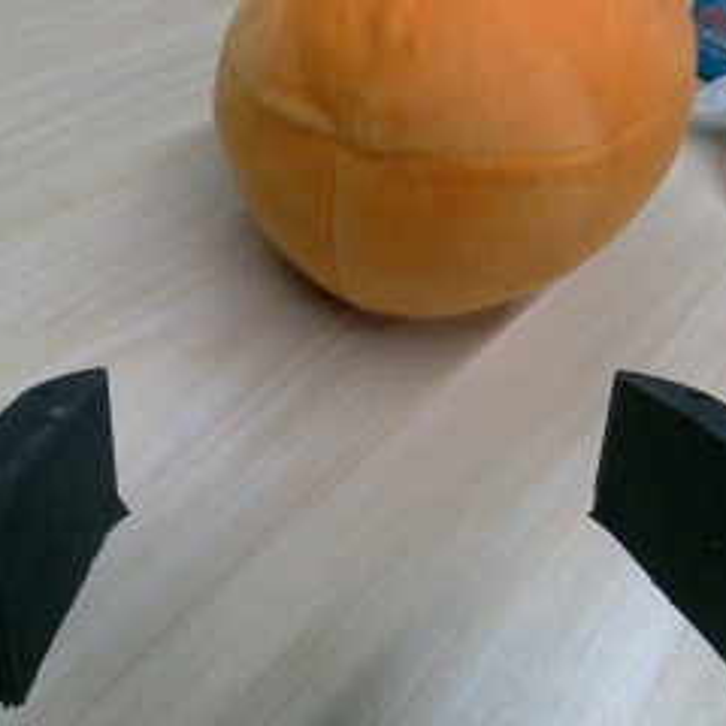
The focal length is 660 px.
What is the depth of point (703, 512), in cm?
7.8
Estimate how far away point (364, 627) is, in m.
0.148
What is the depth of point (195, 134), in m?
0.255
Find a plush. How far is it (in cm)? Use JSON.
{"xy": [446, 137], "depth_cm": 13.0}
